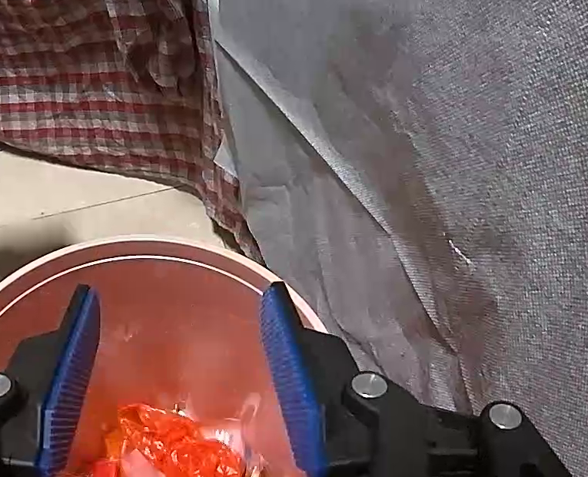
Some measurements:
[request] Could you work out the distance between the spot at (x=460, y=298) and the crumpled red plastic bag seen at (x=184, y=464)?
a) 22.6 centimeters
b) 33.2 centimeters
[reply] b
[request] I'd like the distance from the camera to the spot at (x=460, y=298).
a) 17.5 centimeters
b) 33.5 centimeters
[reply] a
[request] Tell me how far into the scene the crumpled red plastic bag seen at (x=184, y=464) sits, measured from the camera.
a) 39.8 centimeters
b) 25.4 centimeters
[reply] a
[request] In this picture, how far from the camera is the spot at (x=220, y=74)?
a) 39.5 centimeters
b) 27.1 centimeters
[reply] a
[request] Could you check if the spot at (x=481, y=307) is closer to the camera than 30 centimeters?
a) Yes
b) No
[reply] a
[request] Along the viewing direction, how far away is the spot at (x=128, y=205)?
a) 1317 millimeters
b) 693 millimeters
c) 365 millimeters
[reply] b
